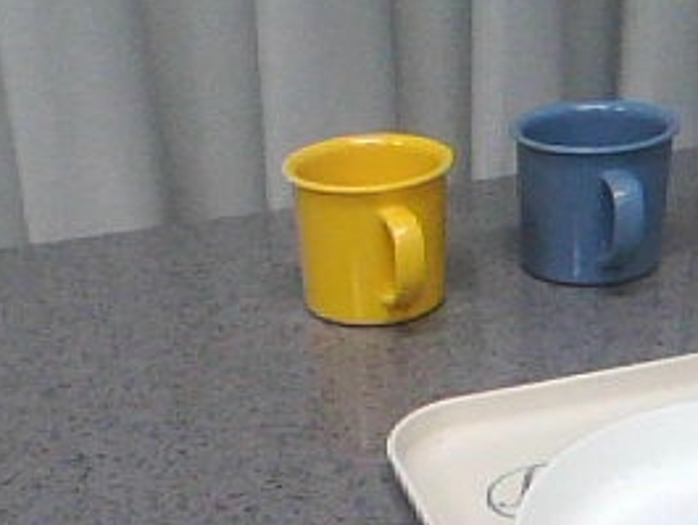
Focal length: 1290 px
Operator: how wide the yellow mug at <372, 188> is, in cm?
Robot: 6.7 cm
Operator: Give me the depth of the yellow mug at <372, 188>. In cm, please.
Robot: 55.8 cm
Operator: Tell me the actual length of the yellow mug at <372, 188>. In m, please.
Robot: 0.094 m
